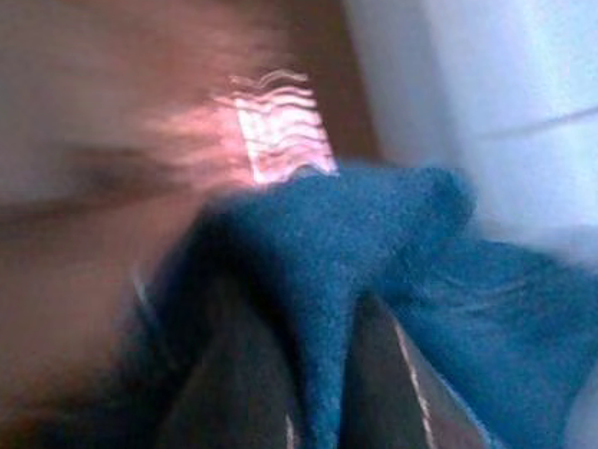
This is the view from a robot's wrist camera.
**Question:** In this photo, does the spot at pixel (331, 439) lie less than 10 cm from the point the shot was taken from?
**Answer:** Yes.

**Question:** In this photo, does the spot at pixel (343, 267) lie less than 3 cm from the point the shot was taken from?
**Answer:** No.

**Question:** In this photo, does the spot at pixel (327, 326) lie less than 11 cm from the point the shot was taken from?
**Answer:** Yes.

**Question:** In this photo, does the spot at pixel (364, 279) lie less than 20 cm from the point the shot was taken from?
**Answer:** Yes.

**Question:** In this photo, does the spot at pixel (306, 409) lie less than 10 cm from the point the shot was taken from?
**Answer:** Yes.

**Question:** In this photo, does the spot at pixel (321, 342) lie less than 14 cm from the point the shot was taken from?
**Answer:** Yes.

